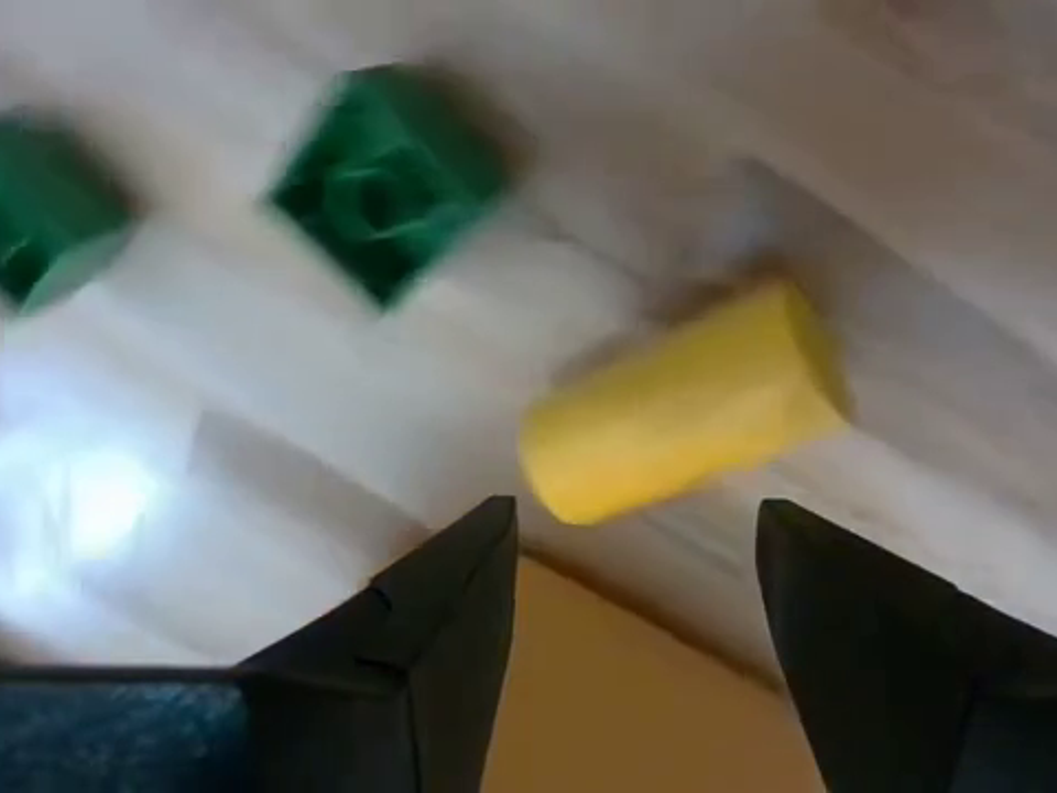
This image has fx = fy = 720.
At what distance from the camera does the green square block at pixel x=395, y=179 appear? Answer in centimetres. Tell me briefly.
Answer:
The camera is 13.0 centimeters from the green square block at pixel x=395, y=179.
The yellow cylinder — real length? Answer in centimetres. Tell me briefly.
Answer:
Approximately 6.5 centimeters.
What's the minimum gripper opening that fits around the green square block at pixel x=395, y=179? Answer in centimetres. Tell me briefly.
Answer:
Roughly 3.7 centimeters.
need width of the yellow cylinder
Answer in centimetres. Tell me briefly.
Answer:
roughly 2.8 centimeters
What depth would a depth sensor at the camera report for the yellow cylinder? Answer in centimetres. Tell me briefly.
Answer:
I'd say 13.2 centimeters.
